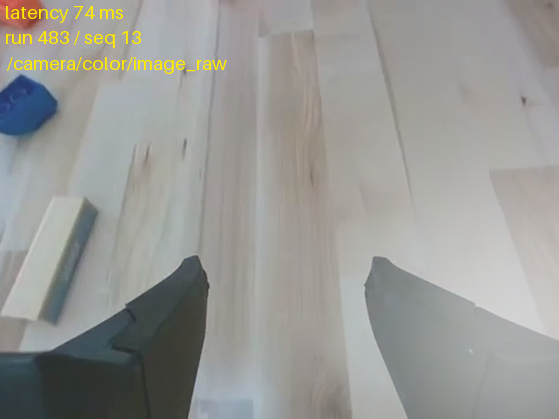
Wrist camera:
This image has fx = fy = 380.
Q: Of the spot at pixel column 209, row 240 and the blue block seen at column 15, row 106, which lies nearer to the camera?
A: spot at pixel column 209, row 240
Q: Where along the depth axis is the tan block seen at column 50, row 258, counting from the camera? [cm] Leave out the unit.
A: 20.3
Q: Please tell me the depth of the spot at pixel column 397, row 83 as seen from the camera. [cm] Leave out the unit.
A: 25.8
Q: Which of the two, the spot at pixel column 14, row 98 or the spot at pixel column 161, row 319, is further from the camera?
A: spot at pixel column 14, row 98
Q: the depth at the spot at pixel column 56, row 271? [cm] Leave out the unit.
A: 19.9
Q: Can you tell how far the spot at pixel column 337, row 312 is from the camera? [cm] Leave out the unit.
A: 18.7
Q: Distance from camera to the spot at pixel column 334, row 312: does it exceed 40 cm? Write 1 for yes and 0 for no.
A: 0
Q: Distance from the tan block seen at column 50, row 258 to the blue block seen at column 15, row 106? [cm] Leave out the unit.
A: 14.1
